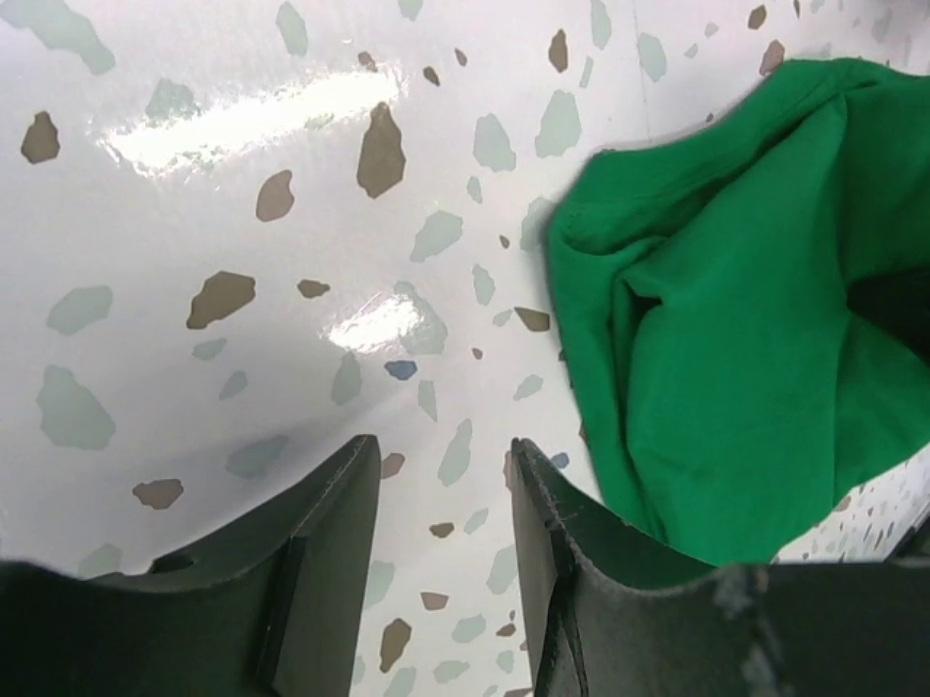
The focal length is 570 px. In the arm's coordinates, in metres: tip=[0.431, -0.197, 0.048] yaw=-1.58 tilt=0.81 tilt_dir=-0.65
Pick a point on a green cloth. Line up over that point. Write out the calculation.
Green cloth: at (741, 400)
Spot straight below the gripper: (387, 410)
Offset right in the picture ≈ 0.168 m
Offset up in the picture ≈ -0.020 m
Picture right, in the arm's axes = (cos(yaw), sin(yaw)) = (cos(-1.58), sin(-1.58)) = (-0.009, -1.000)
Picture up, in the arm's axes = (-sin(yaw), cos(yaw)) = (1.000, -0.009)
Move = offset right × picture right + offset up × picture up = 0.168 × (-0.009, -1.000) + (-0.020) × (1.000, -0.009) = (-0.022, -0.168) m
Target = tip + move = (0.431, -0.197) + (-0.022, -0.168) = (0.409, -0.365) m
Length of the move = √((-0.022)² + (-0.168)²) = 0.169 m
Lined up already (within 0.02 m)? 0.169 ≥ 0.02, so no
